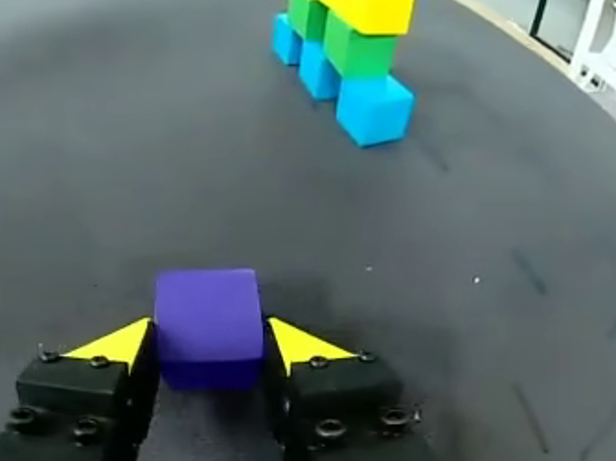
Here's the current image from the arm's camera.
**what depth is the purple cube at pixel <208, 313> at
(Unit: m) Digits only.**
0.098

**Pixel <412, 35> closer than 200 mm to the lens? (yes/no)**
No

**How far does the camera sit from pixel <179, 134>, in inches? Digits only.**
7.7

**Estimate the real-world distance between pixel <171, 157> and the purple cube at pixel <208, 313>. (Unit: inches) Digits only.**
4.4

